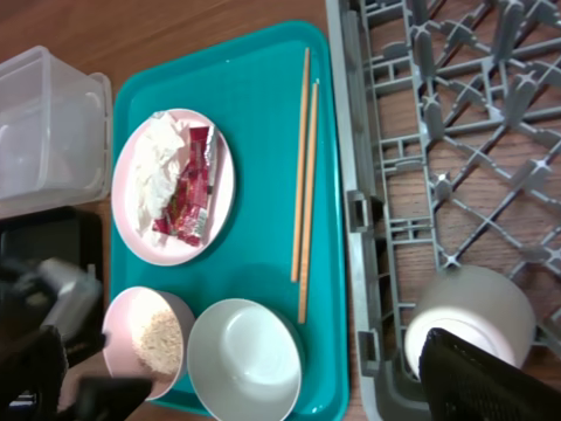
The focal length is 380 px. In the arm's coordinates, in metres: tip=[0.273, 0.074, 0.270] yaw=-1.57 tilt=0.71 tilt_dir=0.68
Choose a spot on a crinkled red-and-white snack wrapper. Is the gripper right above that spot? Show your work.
Crinkled red-and-white snack wrapper: at (188, 186)
Going straight down, the gripper lands at: (372, 285)
Gap right in the picture ≈ -0.205 m
Gap up in the picture ≈ 0.092 m
Picture right, in the arm's axes = (cos(yaw), sin(yaw)) = (cos(-1.57), sin(-1.57)) = (0.001, -1.000)
Picture up, in the arm's axes = (-sin(yaw), cos(yaw)) = (1.000, 0.001)
Move = gap right · picture right + gap up · picture up = -0.205 · (0.001, -1.000) + 0.092 · (1.000, 0.001) = (0.092, 0.205) m
Target = tip + move = (0.273, 0.074) + (0.092, 0.205) = (0.365, 0.279) m
Length of the move = √(0.092² + 0.205²) = 0.225 m
Lined up (within 0.02 m)? 0.225 ≥ 0.02, so no
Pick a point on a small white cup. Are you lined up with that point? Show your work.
Small white cup: at (469, 318)
Going straight down, the gripper lands at: (372, 285)
Gap right in the picture ≈ 0.055 m
Gap up in the picture ≈ -0.012 m
Picture right, in the arm's axes = (cos(yaw), sin(yaw)) = (cos(-1.57), sin(-1.57)) = (0.001, -1.000)
Picture up, in the arm's axes = (-sin(yaw), cos(yaw)) = (1.000, 0.001)
Move = gap right · picture right + gap up · picture up = 0.055 · (0.001, -1.000) + (-0.012) · (1.000, 0.001) = (-0.012, -0.055) m
Target = tip + move = (0.273, 0.074) + (-0.012, -0.055) = (0.261, 0.019) m
Length of the move = √((-0.012)² + (-0.055)²) = 0.056 m
Lined up (within 0.02 m)? 0.056 ≥ 0.02, so no
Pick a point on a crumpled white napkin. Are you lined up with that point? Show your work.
Crumpled white napkin: at (151, 164)
Going straight down, the gripper lands at: (372, 285)
Gap right in the picture ≈ -0.259 m
Gap up in the picture ≈ 0.123 m
Picture right, in the arm's axes = (cos(yaw), sin(yaw)) = (cos(-1.57), sin(-1.57)) = (0.001, -1.000)
Picture up, in the arm's axes = (-sin(yaw), cos(yaw)) = (1.000, 0.001)
Move = gap right · picture right + gap up · picture up = -0.259 · (0.001, -1.000) + 0.123 · (1.000, 0.001) = (0.123, 0.259) m
Target = tip + move = (0.273, 0.074) + (0.123, 0.259) = (0.396, 0.333) m
Length of the move = √(0.123² + 0.259²) = 0.287 m
Lined up (within 0.02 m)? 0.287 ≥ 0.02, so no
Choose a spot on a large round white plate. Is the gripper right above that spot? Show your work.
Large round white plate: at (145, 239)
Going straight down, the gripper lands at: (372, 285)
Gap right in the picture ≈ -0.286 m
Gap up in the picture ≈ 0.035 m
Picture right, in the arm's axes = (cos(yaw), sin(yaw)) = (cos(-1.57), sin(-1.57)) = (0.001, -1.000)
Picture up, in the arm's axes = (-sin(yaw), cos(yaw)) = (1.000, 0.001)
Move = gap right · picture right + gap up · picture up = -0.286 · (0.001, -1.000) + 0.035 · (1.000, 0.001) = (0.035, 0.286) m
Target = tip + move = (0.273, 0.074) + (0.035, 0.286) = (0.308, 0.360) m
Length of the move = √(0.035² + 0.286²) = 0.288 m
Lined up (within 0.02 m)? 0.288 ≥ 0.02, so no
